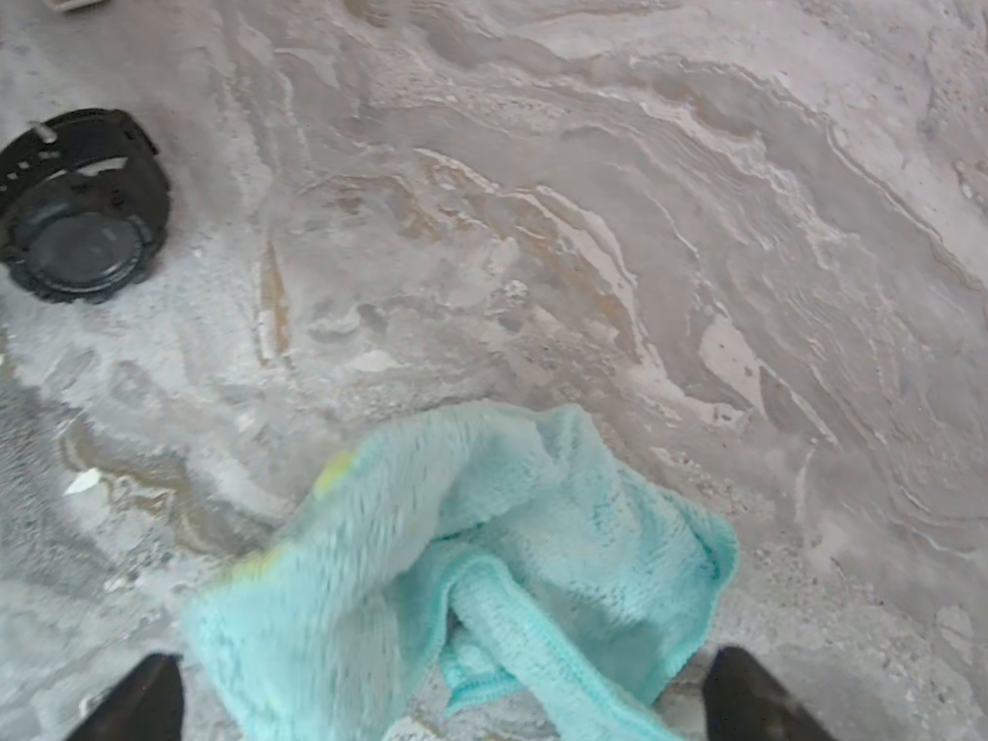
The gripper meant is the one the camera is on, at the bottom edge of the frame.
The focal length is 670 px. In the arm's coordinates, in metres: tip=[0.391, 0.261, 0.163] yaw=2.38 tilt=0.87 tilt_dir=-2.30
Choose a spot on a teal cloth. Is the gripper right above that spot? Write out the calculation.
Teal cloth: pixel (461, 548)
Where the gripper would land: (479, 652)
Offset right in the image ≈ -0.006 m
Offset up in the image ≈ 0.028 m
Image right, in the arm's axes = (cos(yaw), sin(yaw)) = (cos(2.38), sin(2.38)) = (-0.724, 0.690)
Image up, in the arm's axes = (-sin(yaw), cos(yaw)) = (-0.690, -0.724)
Move = offset right * image right + offset up * image up = -0.006 * (-0.724, 0.690) + 0.028 * (-0.690, -0.724) = (-0.015, -0.024) m
Goal = tip + move = (0.391, 0.261) + (-0.015, -0.024) = (0.376, 0.237) m
Length of the move = sqrt((-0.015)^2 + (-0.024)^2) = 0.028 m
Lined up (within 0.02 m)? 0.028 >= 0.02, so no
